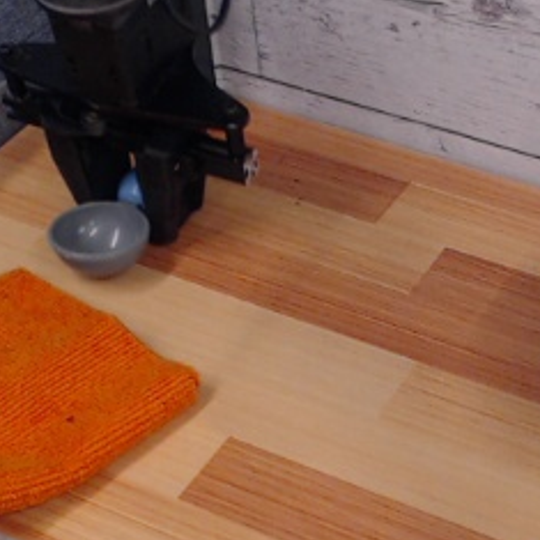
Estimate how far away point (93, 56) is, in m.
0.48
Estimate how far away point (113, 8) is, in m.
0.46
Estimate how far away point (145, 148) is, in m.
0.52
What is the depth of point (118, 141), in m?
0.52
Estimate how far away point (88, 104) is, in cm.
49.6
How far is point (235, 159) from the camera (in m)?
0.51
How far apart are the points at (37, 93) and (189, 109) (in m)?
0.07
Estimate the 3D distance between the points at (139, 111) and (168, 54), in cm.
2.6
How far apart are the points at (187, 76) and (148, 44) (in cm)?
2.2
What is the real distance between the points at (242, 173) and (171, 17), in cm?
6.0
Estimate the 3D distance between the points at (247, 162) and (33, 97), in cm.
8.8
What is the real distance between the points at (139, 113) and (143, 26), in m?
0.03
